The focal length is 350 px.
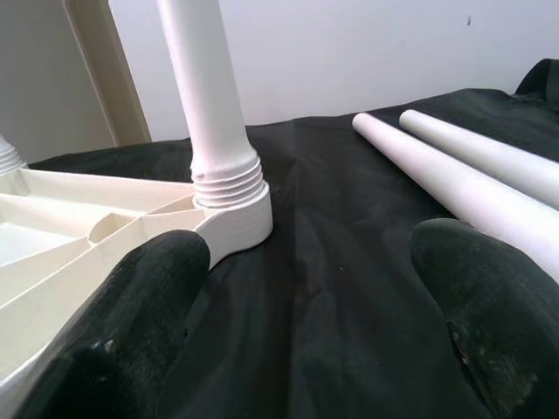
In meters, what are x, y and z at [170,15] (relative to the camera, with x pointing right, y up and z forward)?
(-0.064, 0.112, 0.207)

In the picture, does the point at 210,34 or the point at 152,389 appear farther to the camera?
the point at 210,34

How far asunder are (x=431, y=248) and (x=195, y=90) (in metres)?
0.182

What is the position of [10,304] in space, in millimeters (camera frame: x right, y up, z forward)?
(-134, -49, 174)

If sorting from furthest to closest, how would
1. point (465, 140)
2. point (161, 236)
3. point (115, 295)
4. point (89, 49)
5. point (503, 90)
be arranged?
point (89, 49)
point (503, 90)
point (465, 140)
point (161, 236)
point (115, 295)

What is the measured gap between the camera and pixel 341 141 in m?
0.464

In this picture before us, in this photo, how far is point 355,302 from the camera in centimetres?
20.2

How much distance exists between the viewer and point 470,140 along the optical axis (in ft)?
1.041

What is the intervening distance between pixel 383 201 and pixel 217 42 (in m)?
0.185

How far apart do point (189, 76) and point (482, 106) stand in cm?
45.3

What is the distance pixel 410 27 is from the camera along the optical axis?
52.9 cm

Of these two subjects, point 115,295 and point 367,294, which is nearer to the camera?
point 115,295

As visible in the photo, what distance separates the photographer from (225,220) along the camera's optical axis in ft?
0.813

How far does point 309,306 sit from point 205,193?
0.107m

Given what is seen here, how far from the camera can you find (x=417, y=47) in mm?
538

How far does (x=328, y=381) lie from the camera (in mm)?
159

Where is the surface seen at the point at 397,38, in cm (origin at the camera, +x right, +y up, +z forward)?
(18.0, 25.3, 53.5)

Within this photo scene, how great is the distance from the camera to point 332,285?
21.8cm

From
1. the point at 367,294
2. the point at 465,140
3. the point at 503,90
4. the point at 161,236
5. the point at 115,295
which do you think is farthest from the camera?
the point at 503,90

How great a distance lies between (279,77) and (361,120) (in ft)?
0.589

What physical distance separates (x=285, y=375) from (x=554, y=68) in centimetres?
58.3

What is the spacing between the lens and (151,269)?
75 millimetres

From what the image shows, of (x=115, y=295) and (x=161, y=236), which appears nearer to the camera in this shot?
(x=115, y=295)
